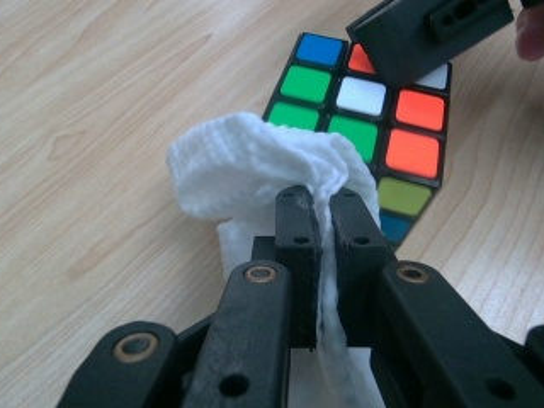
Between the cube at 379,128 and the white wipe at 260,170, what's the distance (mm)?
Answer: 66 mm.
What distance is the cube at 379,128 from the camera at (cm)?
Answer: 15.0 cm.
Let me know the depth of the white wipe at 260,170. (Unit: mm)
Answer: 109 mm.
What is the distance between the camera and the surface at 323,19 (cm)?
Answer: 22.4 cm.
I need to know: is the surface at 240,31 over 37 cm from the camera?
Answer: No.
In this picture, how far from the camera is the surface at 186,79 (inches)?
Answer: 7.9 in.
